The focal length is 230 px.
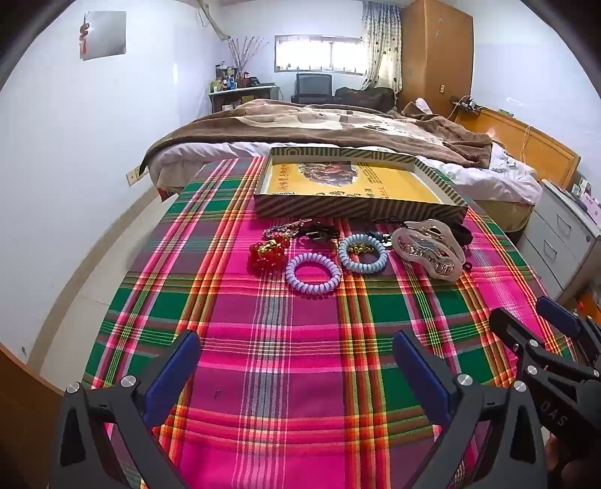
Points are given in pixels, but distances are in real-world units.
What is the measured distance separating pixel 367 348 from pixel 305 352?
50mm

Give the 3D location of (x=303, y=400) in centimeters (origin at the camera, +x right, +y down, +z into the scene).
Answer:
(0.4, 9.6, 14.1)

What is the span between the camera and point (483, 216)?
33.3cm

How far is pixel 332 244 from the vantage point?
0.27 meters

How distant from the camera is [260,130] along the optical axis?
83.7 cm

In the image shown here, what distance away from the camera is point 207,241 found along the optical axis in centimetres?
27.1

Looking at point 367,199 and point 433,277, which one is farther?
point 367,199

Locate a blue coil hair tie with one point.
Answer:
[363,253]

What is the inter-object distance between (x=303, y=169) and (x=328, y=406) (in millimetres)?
403

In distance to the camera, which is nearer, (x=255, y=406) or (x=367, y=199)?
(x=255, y=406)

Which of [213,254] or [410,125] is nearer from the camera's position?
[213,254]

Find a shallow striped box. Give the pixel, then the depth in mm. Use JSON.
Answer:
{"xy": [353, 209], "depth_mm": 293}

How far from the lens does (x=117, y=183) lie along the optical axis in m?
1.08

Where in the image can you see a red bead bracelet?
[267,253]

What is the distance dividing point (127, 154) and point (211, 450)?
66.81 inches

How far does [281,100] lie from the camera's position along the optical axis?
7.600 ft

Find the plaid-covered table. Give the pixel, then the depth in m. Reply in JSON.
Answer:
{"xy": [301, 376], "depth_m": 0.155}

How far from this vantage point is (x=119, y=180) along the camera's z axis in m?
1.09

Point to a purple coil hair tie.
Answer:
[313, 278]

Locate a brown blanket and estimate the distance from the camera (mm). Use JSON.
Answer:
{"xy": [319, 124], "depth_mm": 1005}

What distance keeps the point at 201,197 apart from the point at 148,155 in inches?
26.14

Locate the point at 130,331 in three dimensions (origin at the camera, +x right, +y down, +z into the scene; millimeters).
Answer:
(-161, 66, 173)

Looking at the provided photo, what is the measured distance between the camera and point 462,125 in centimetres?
147.9
